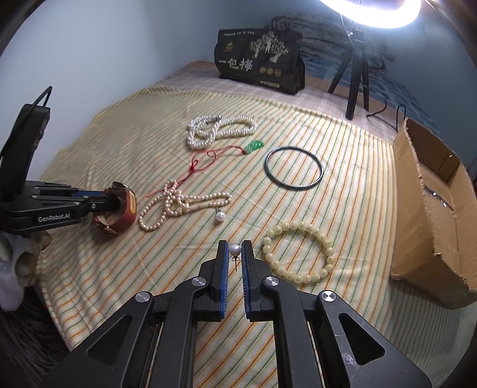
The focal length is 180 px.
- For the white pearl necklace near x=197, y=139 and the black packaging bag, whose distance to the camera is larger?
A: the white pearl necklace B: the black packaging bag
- B
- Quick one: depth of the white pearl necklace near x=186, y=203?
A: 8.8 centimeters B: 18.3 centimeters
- B
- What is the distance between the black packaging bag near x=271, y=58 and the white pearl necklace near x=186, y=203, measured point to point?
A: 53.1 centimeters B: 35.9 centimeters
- B
